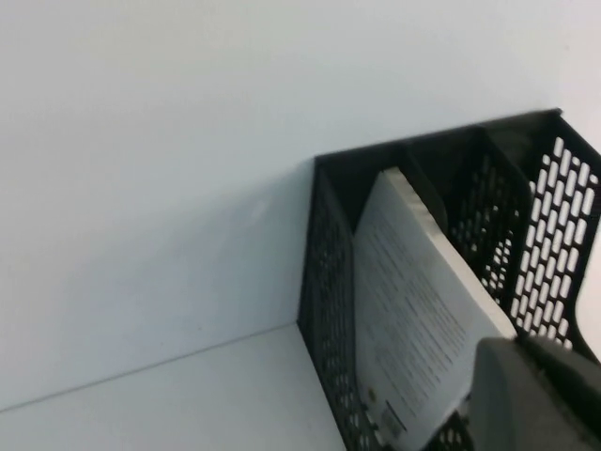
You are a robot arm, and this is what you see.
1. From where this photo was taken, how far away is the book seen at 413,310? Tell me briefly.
In camera coordinates, the book seen at 413,310 has a depth of 0.516m.
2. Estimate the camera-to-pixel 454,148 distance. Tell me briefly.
From where the picture was taken, pixel 454,148 is about 0.574m away.
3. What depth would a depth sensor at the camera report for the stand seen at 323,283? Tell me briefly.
The z-distance from the camera to the stand seen at 323,283 is 0.572m.
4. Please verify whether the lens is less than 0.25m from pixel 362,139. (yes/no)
No.
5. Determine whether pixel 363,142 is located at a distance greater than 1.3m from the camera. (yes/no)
No.
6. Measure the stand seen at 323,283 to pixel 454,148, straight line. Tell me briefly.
distance from the stand seen at 323,283 to pixel 454,148 is roughly 0.190m
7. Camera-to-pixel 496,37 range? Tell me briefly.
From the viewpoint of this photo, pixel 496,37 is 0.502m away.
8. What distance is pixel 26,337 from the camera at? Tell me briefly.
Looking through the camera, pixel 26,337 is about 0.539m away.
